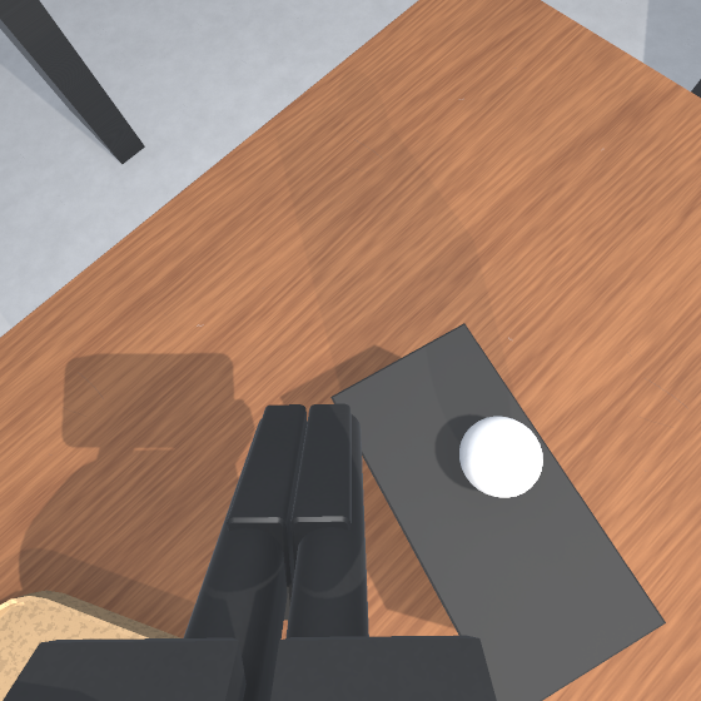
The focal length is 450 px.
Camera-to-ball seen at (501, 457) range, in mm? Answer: Roughly 131 mm.
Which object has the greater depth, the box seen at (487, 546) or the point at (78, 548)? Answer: Looks like the point at (78, 548).
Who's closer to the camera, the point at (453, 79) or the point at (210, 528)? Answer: The point at (210, 528) sits closer.
